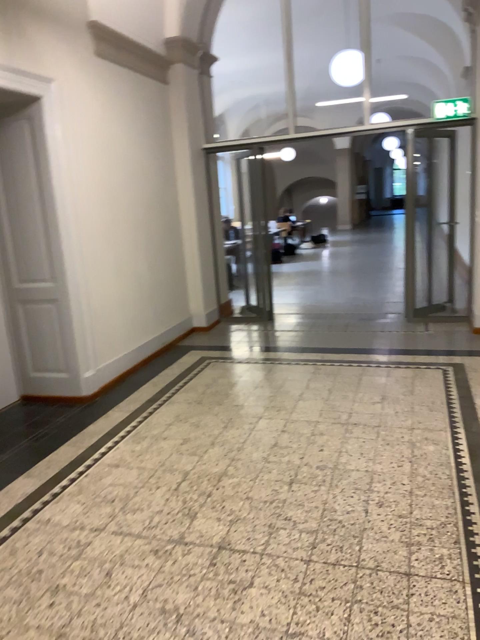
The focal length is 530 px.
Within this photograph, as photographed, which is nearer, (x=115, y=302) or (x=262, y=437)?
(x=262, y=437)

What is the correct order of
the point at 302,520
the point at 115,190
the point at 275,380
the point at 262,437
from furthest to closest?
the point at 115,190 > the point at 275,380 > the point at 262,437 > the point at 302,520

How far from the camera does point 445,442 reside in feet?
10.5

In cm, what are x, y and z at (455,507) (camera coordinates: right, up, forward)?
(103, -92, 254)

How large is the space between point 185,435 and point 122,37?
3629mm

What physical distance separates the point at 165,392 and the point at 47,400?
99 cm

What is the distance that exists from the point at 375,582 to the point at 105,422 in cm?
235

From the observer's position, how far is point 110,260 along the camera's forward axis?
473 cm

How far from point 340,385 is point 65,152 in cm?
284

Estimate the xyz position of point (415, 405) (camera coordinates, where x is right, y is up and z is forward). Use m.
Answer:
(1.25, -0.65, 3.79)

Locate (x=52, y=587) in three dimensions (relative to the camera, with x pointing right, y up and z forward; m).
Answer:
(-0.77, -1.13, 2.19)

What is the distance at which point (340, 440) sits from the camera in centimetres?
334

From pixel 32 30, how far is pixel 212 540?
3.56 metres

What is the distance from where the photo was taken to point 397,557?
222 cm

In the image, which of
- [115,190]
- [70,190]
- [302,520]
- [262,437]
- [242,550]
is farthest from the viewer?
[115,190]

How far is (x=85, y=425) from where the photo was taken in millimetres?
3867

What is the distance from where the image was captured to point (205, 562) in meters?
2.27

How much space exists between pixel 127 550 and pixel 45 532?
469mm

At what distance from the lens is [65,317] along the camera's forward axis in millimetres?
4250

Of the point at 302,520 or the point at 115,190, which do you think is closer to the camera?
the point at 302,520

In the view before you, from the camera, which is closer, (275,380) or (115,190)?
(275,380)

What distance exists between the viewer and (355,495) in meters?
2.71

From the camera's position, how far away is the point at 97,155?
4.52m
